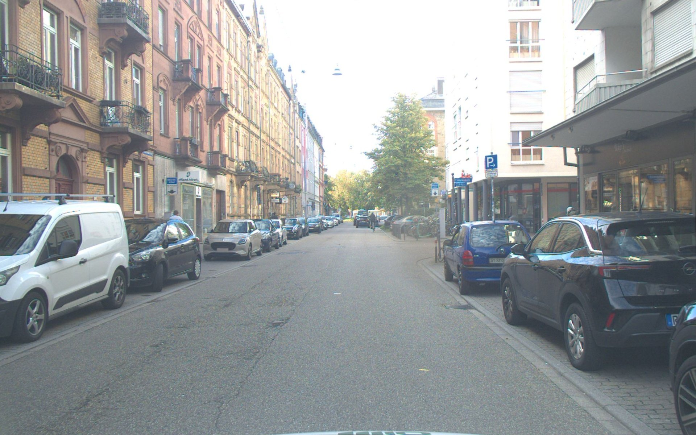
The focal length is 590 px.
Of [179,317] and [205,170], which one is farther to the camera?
[205,170]

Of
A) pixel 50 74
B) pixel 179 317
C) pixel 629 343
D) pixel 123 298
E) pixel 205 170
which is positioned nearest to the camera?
pixel 629 343

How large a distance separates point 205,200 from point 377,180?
869 inches

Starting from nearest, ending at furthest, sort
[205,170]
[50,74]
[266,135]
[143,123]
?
1. [50,74]
2. [143,123]
3. [205,170]
4. [266,135]

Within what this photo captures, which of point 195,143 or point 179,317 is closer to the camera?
point 179,317

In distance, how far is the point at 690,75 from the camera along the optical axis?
394 inches

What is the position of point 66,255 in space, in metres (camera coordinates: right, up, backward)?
(-4.02, -0.55, -8.20)

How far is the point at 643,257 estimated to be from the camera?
542cm

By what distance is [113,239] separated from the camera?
10.1 meters

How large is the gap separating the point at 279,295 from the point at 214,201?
24.8 metres

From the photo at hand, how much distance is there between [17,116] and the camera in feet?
50.4

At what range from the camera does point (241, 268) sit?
1862 centimetres

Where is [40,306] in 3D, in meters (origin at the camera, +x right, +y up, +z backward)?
(-4.08, -1.14, -7.62)

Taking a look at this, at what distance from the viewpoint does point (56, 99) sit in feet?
50.6

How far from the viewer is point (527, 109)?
33.0 metres

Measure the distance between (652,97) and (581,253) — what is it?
729 centimetres

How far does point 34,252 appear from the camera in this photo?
7.75 metres

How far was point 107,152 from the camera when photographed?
20352 millimetres

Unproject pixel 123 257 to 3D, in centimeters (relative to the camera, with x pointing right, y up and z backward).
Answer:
(-407, -73, -1033)

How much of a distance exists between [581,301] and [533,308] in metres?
1.35

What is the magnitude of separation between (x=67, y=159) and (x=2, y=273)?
1218cm

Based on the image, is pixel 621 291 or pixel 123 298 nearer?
pixel 621 291

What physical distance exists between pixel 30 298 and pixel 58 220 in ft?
4.44
